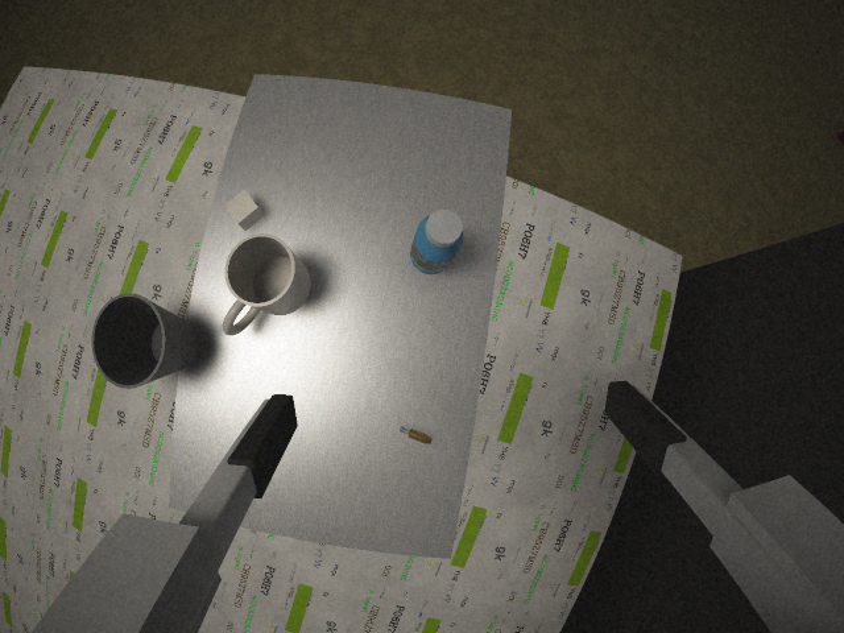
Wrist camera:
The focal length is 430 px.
What's the forward offset of the mug located at <264, 280> from the fingertips along the tool axis?
Answer:
309 millimeters in the pointing direction.
How much left-right adjustment before the fingers are lined up with the block?
Answer:
192 millimeters to the left to line up with the block.
Would the cup located at <140, 342> remain out ahead of the end effector after it moves 430 millimeters forward? Reply YES or NO.
Answer:
NO
Check the distance from my fingertips to the bottle.
Answer:
Around 237 millimeters, I'd say.
How far should I advance the hand so its fingertips are level with the block?
Answer:
I'd say 309 millimeters.
How far ahead along the tool axis is the plug from the TCP?
Answer:
Approx. 260 millimeters.
How far to the left or right of where the gripper is pointing is the cup located at <140, 342>?
Answer:
Probably 311 millimeters to the left.
how far is the point at <398, 244> in front of gripper along the direction its pointing
Answer:
Something like 337 millimeters.
